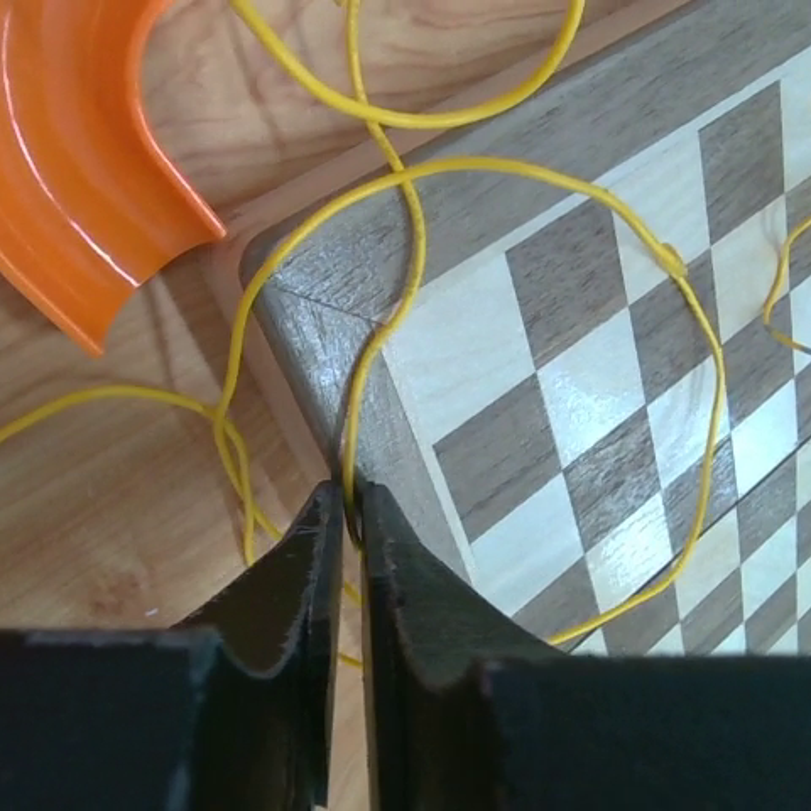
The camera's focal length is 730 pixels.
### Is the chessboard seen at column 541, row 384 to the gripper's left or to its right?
right

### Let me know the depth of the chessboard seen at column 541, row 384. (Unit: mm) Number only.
166

